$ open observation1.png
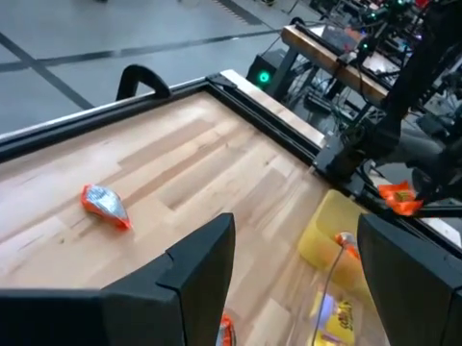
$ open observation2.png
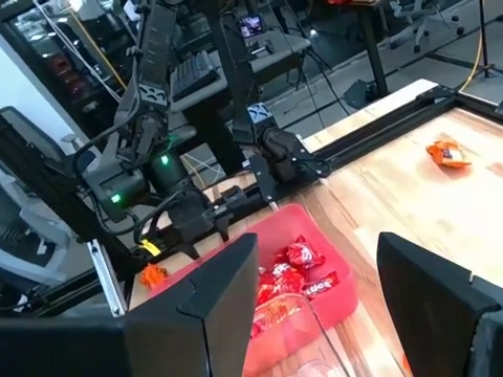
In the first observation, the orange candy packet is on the left.
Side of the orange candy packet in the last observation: right.
